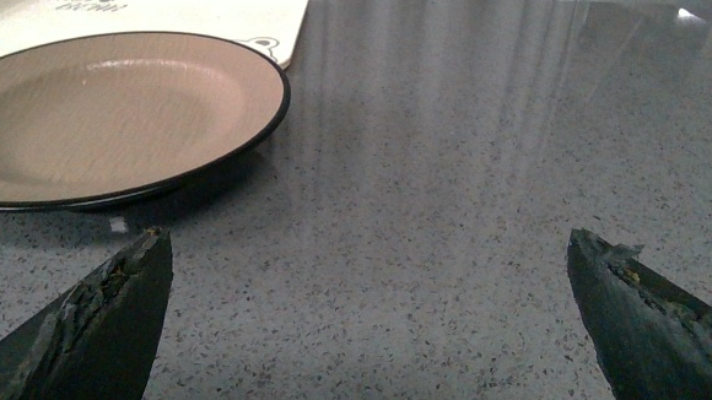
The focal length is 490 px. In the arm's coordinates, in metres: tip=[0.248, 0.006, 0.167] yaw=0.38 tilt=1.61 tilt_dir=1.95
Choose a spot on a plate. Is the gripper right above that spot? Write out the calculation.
Plate: at (100, 120)
Spot straight below the gripper: below the picture
Gap right in the picture ≈ -0.158 m
Gap up in the picture ≈ 0.219 m
Picture right, in the arm's axes = (cos(yaw), sin(yaw)) = (cos(0.38), sin(0.38)) = (0.929, 0.371)
Picture up, in the arm's axes = (-sin(yaw), cos(yaw)) = (-0.371, 0.929)
Move = gap right * picture right + gap up * picture up = -0.158 * (0.929, 0.371) + 0.219 * (-0.371, 0.929) = (-0.228, 0.145) m
Target = tip + move = (0.248, 0.006) + (-0.228, 0.145) = (0.020, 0.151) m
Distance to move = sqrt((-0.228)^2 + 0.145^2) = 0.270 m
Lined up (within 0.02 m)? 0.270 >= 0.02, so no
